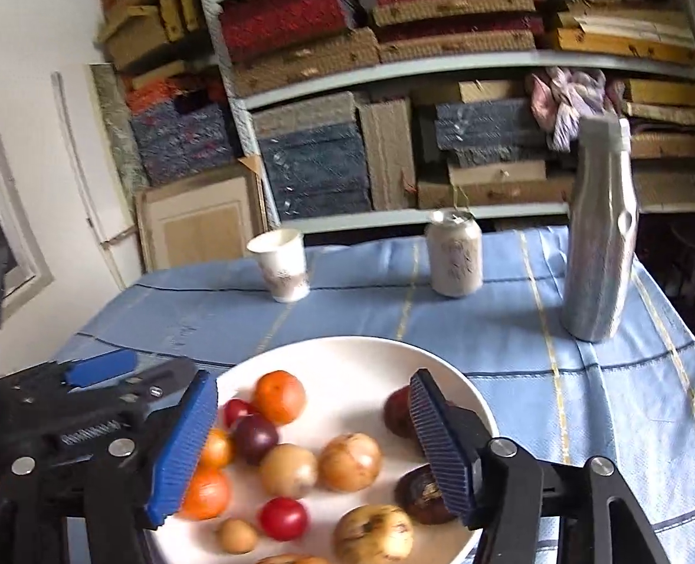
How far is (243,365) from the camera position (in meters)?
0.323

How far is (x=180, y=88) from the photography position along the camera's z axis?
53.21 inches

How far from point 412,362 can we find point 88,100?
1.659 metres

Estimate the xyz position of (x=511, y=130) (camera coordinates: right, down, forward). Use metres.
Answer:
(0.556, -0.501, 1.053)

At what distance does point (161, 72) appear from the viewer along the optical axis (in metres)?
1.282

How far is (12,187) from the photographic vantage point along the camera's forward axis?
2.889ft

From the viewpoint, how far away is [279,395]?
271mm

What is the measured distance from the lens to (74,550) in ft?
0.574

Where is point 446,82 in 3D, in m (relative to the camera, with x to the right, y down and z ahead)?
(0.371, -0.714, 1.133)

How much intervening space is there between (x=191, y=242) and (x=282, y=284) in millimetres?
1063

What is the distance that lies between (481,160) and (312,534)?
1175 mm

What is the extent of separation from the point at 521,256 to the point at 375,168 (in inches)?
35.26

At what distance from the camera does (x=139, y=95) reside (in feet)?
4.271

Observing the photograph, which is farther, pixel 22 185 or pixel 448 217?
pixel 22 185

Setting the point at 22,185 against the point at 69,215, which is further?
the point at 69,215

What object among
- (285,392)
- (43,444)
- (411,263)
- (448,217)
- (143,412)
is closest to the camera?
(43,444)

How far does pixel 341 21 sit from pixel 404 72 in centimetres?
26.1

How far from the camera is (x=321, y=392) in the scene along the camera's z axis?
0.313m

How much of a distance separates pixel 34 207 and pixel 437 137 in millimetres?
1503

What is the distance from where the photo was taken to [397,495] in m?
0.203

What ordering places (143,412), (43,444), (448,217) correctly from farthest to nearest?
(448,217) > (143,412) > (43,444)

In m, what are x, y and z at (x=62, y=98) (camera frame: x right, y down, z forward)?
(-1.146, -0.767, 1.003)

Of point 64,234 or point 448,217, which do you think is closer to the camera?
point 448,217
